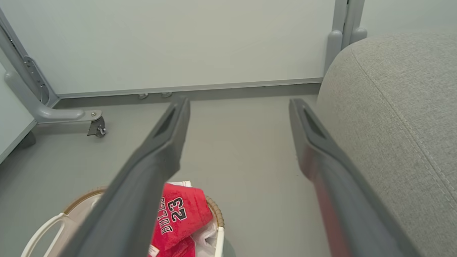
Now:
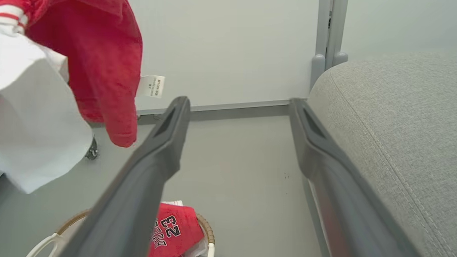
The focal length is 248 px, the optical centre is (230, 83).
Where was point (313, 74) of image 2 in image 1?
[329, 51]
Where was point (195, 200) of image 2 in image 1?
[203, 180]
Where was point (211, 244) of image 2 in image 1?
[220, 228]
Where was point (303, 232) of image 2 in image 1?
[315, 215]
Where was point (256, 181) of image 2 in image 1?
[266, 161]
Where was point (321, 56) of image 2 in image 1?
[338, 33]
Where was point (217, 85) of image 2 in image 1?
[226, 62]
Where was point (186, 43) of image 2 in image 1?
[193, 18]
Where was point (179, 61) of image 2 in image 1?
[186, 37]
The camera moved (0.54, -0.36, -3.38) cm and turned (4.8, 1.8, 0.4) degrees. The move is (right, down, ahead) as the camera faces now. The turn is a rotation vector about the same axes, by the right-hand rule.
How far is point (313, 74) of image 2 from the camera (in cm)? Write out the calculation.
Match in image 1: (329, 51)
Lens distortion: small
With the camera's turn undone = (329, 51) rotated by (-4.8, -1.8, -0.4) degrees = (319, 72)
Parallax in x = 319 - 313 = 6 px, too small to triangulate
Estimated depth ~ 76.9 cm
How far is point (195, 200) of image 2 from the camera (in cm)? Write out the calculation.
Match in image 1: (203, 180)
Lens distortion: small
With the camera's turn undone = (203, 180) rotated by (-4.8, -1.8, -0.4) degrees = (195, 206)
Parallax in y = 206 - 200 = 6 px, too small to triangulate
Estimated depth ~ 62.4 cm
